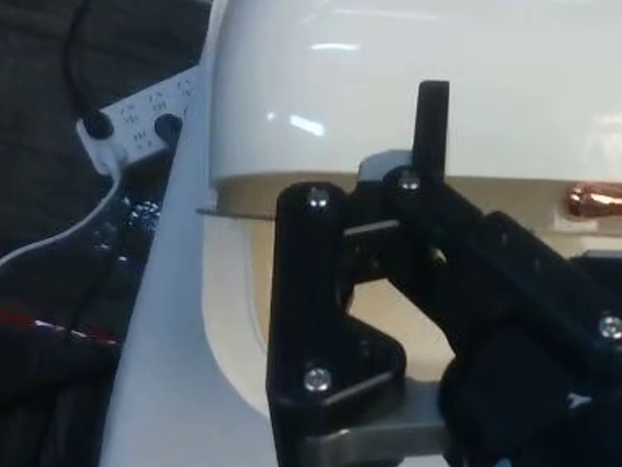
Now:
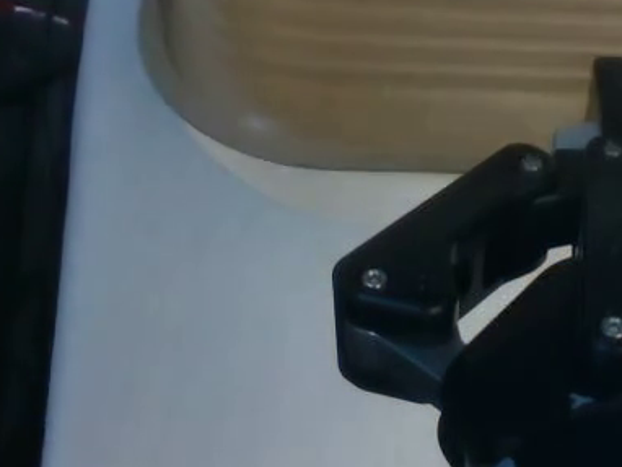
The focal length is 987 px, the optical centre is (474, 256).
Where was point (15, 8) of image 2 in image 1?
[36, 323]
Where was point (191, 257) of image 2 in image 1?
out of view
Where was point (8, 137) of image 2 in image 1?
[17, 439]
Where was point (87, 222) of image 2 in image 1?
out of view
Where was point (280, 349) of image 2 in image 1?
out of view
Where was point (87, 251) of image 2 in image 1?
out of view
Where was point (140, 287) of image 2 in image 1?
out of view
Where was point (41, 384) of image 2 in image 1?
out of view
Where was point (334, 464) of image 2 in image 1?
out of view
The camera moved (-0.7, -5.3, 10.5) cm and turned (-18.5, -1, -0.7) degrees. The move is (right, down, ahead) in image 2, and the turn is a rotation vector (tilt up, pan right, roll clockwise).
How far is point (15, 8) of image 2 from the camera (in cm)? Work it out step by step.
Same point in image 1: (36, 323)
Lens distortion: small
Without the rotation = (36, 323) rotated by (18.5, 1, 0.7) degrees = (44, -6)
Disparity in x = 44 - 15 = 29 px
Pixels from centre = 44 - 474 = -430 px
Depth = (focal length × move right - pixels from centre × move ahead) / disparity = (987 × (-0.7) - (-430) × 10.5) / 29 = (-690.9 - (-4515)) / 29 = 3824.1 / 29 = 131.9 cm
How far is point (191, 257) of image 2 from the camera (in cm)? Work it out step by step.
Same point in image 1: out of view, so can't triangulate
Depth ≈ 53.6 cm
